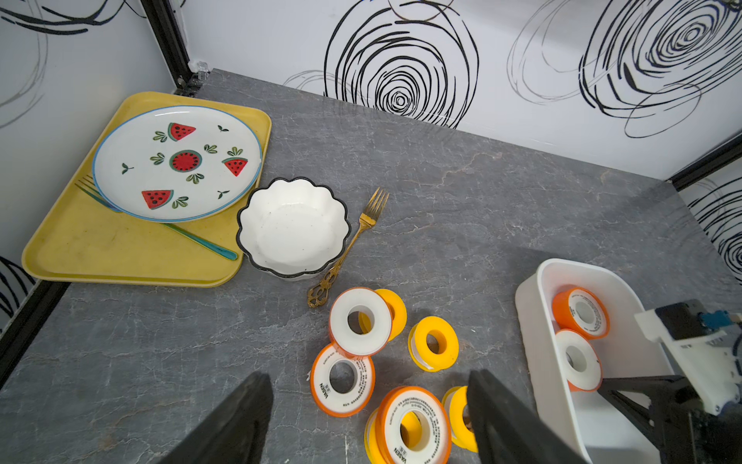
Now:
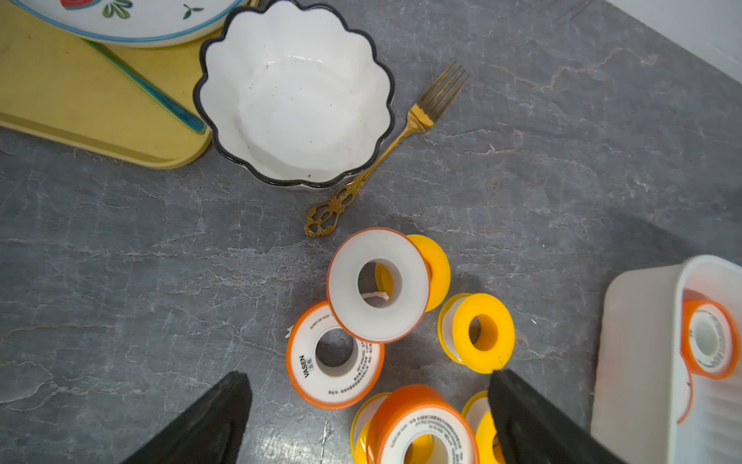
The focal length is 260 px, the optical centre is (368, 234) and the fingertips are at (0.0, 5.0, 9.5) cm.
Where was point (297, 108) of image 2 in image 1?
[291, 231]
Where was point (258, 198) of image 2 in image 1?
[274, 291]
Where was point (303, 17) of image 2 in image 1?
[290, 185]
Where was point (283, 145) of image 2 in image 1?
[286, 255]
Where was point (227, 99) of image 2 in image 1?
[251, 236]
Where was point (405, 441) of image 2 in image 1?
[398, 419]
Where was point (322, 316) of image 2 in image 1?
[329, 354]
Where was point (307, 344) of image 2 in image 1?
[323, 375]
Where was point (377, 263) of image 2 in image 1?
[358, 311]
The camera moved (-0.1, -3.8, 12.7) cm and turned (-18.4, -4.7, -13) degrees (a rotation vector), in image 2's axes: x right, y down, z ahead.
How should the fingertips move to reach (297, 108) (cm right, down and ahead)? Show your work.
Same point in image 1: (291, 231)
Lens distortion: small
With the camera's turn undone = (291, 231) rotated by (18.4, 4.7, 13) degrees = (322, 130)
Disparity in x = 322 - 297 = 25 px
Pixels from centre = 322 - 368 = -46 px
Depth = (focal length * move right - pixels from centre * move ahead) / disparity = (260 * (-0.1) - (-46) * 12.7) / 25 = (-26 - (-584.2)) / 25 = 558.2 / 25 = 22.3 cm
Right of the camera ~ -6.1 cm
Down from the camera ~ -10.2 cm
Offset = (right, down, depth) - fingertips = (-6.1, -10.2, 22.3) - (0.0, 5.0, 9.5) = (-6.1, -15.2, 12.8) cm
Between the fingers? no
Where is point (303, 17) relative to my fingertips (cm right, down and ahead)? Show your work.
Same point in image 1: (290, 185)
Lens distortion: small, but non-square pixels can throw off triangulation
Depth ~ 20.4 cm
Right of the camera ~ -5.1 cm
Down from the camera ~ -16.0 cm
Offset = (right, down, depth) - fingertips = (-5.1, -16.0, 20.4) - (0.0, 5.0, 9.5) = (-5.1, -21.0, 10.9) cm
Between the fingers? no
